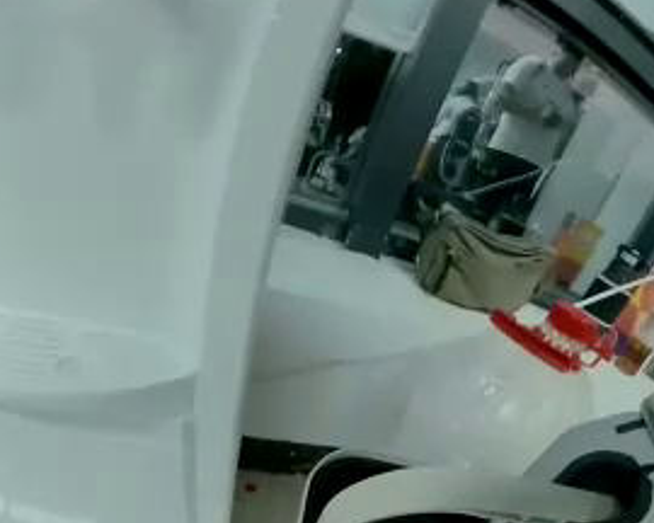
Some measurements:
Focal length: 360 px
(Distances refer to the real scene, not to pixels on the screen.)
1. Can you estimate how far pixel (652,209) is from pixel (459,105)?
About 749 mm.
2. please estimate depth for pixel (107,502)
Roughly 244 mm.
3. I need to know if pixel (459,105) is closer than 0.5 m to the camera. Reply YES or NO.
NO
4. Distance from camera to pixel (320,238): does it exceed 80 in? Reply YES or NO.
NO
